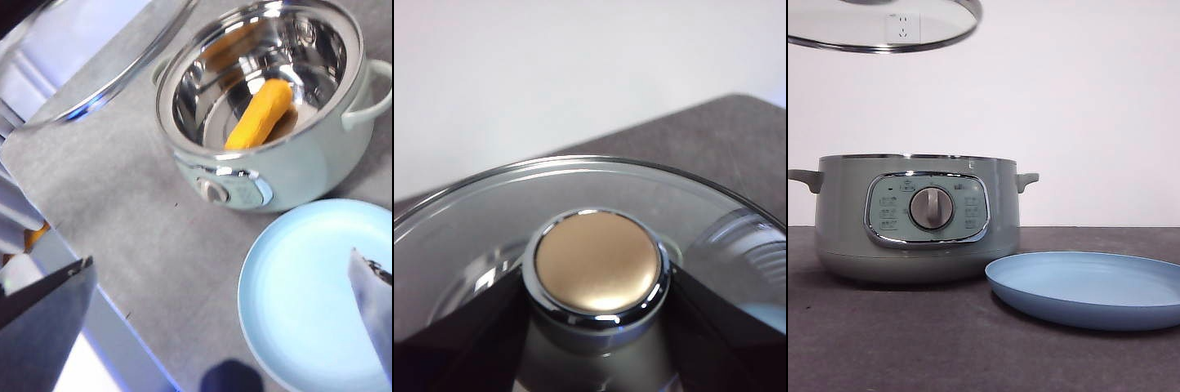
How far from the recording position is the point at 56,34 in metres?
1.404

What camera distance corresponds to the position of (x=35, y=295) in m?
0.100

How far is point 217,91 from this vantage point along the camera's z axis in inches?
19.69

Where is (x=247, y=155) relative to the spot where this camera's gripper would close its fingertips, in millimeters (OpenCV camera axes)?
(38, -64, 211)

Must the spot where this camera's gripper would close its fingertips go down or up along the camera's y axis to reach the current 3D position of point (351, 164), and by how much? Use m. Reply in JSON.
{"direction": "up", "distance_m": 0.060}

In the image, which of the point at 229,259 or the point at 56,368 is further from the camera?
the point at 229,259

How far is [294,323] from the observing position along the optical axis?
37.2cm

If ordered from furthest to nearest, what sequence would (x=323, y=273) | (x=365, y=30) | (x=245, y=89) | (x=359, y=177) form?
(x=365, y=30)
(x=245, y=89)
(x=359, y=177)
(x=323, y=273)

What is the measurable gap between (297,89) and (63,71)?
1.248 meters

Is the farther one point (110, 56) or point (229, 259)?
point (110, 56)

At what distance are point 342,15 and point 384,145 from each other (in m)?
0.158

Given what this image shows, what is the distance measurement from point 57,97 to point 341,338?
29.03 inches

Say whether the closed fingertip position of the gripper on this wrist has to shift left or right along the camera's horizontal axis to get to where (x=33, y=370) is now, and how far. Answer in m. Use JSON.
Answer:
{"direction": "left", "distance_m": 0.052}

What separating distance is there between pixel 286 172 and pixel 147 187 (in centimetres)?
26.9

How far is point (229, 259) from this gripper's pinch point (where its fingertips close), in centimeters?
32.3

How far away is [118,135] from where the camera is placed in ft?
2.200

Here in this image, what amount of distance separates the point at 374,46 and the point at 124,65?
1.599 feet

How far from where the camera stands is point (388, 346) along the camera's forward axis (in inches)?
4.12

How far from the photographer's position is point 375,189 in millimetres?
410

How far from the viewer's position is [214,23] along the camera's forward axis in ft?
1.551

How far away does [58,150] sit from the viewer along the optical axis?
724mm

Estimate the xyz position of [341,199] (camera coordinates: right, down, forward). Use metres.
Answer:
(0.172, 0.003, 0.423)

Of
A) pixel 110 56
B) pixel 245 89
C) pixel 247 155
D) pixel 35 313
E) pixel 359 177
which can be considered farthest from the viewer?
pixel 110 56

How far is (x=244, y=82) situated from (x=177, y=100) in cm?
10.7

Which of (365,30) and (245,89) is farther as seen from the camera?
(365,30)

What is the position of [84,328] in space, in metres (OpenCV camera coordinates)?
(-0.148, 0.177, 0.508)

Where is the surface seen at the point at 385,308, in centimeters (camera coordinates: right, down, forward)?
(5.6, 3.4, 10.6)
